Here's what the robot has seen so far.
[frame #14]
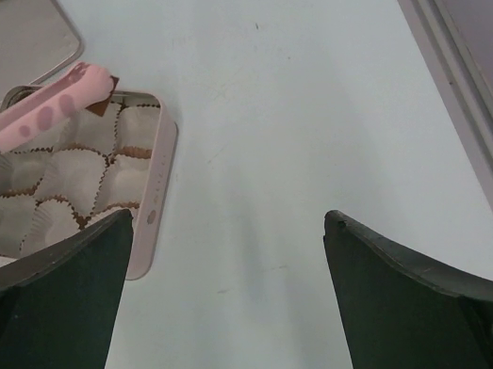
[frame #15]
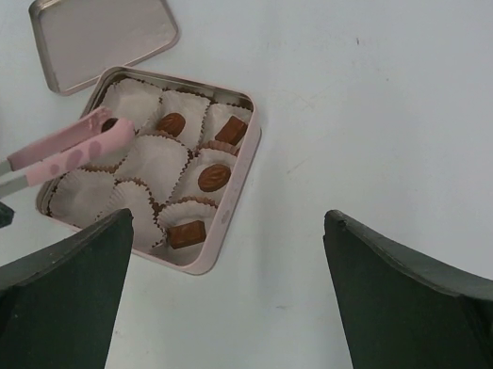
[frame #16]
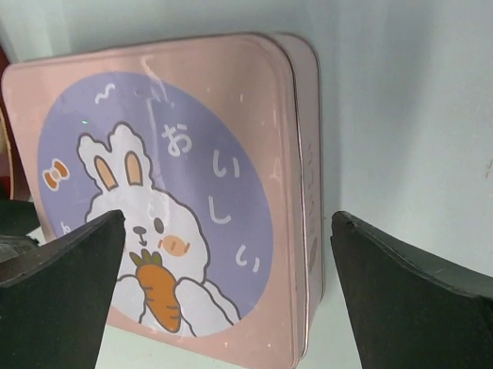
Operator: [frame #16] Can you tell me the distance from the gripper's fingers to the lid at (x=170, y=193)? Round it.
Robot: 2 inches
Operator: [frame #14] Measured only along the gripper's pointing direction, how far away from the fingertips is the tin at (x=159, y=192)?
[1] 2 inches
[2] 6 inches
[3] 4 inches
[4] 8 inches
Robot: [2] 6 inches
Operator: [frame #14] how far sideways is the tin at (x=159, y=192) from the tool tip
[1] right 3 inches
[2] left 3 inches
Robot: [2] left 3 inches
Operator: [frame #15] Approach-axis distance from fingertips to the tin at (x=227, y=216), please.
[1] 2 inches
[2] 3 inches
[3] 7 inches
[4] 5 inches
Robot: [4] 5 inches
